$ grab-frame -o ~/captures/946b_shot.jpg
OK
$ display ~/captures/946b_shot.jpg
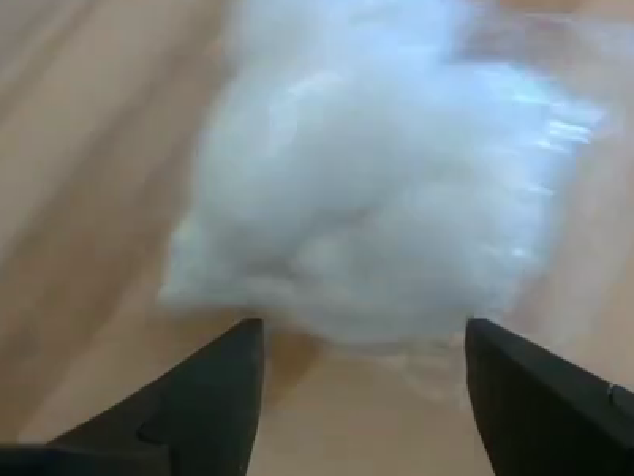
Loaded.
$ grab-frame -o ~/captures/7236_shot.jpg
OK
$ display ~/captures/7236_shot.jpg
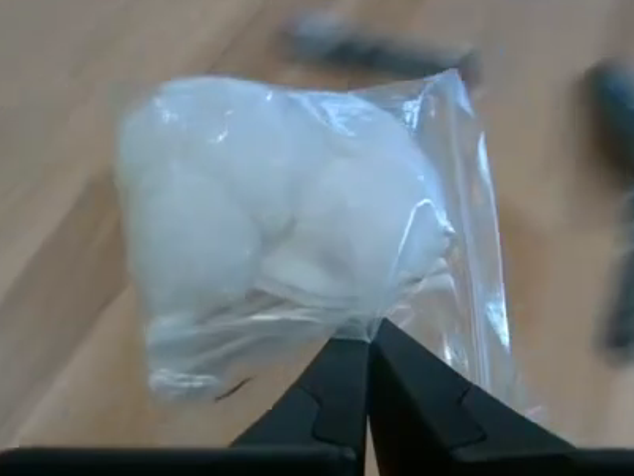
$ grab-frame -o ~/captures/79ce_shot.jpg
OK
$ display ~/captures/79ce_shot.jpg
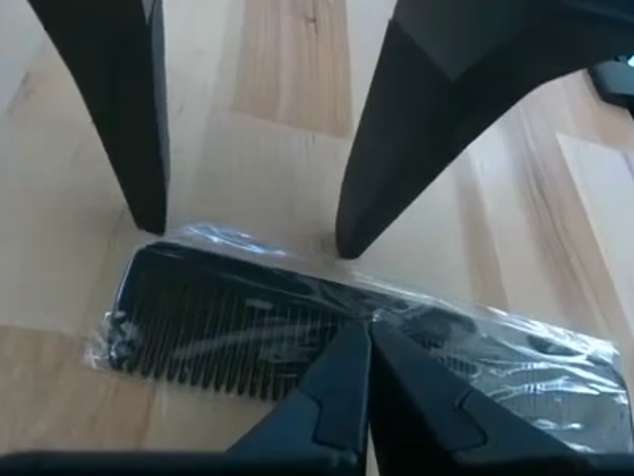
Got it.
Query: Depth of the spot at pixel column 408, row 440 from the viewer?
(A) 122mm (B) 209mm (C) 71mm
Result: (C) 71mm
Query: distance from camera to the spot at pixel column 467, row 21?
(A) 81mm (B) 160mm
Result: (A) 81mm
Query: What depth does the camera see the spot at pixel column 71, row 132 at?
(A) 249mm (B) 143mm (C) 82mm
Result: (B) 143mm
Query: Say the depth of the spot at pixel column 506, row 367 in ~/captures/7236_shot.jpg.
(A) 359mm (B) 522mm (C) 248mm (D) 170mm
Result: (C) 248mm
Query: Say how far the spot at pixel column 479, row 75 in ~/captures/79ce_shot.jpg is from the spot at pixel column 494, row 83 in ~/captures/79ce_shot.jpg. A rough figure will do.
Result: 3mm
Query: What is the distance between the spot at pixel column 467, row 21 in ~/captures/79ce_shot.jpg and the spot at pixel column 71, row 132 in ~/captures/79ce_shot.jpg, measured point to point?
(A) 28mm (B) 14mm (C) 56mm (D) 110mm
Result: (D) 110mm
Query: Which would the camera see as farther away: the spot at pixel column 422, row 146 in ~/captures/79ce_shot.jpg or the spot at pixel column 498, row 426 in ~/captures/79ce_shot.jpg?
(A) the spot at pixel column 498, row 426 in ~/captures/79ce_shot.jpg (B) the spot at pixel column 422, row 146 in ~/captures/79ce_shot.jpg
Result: (B) the spot at pixel column 422, row 146 in ~/captures/79ce_shot.jpg
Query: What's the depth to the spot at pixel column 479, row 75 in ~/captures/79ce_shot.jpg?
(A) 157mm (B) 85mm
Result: (B) 85mm
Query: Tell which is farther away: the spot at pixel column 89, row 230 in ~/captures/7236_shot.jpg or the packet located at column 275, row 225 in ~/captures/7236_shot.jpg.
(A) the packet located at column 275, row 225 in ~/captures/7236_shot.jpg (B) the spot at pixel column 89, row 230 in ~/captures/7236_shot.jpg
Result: (B) the spot at pixel column 89, row 230 in ~/captures/7236_shot.jpg
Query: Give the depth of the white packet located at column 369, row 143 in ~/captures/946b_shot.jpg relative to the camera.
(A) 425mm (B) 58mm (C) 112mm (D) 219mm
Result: (C) 112mm
